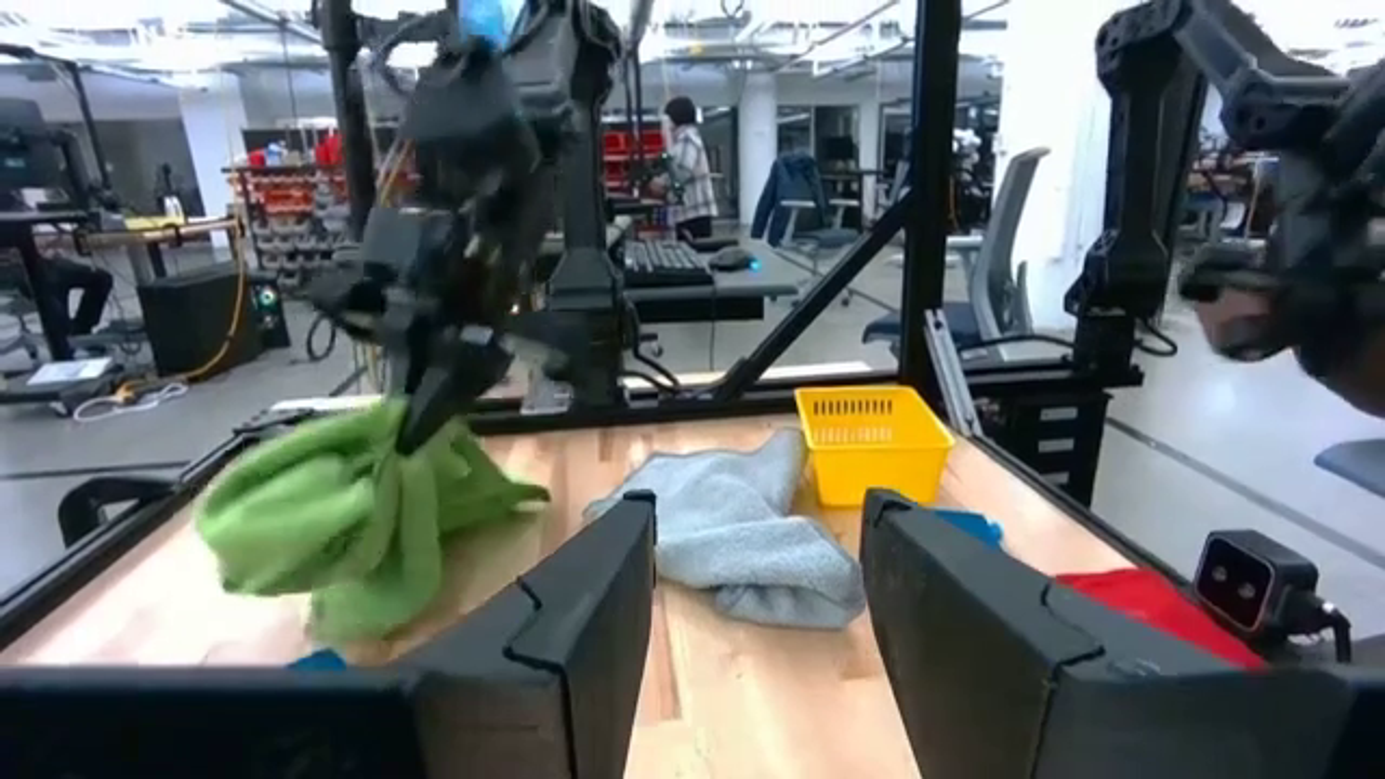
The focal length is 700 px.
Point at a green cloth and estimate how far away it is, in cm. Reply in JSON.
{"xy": [330, 511], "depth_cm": 38.0}
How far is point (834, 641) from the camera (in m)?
0.409
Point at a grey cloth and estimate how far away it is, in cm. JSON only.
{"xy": [747, 552], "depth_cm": 43.6}
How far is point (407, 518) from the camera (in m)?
0.426
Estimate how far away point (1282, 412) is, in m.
3.075
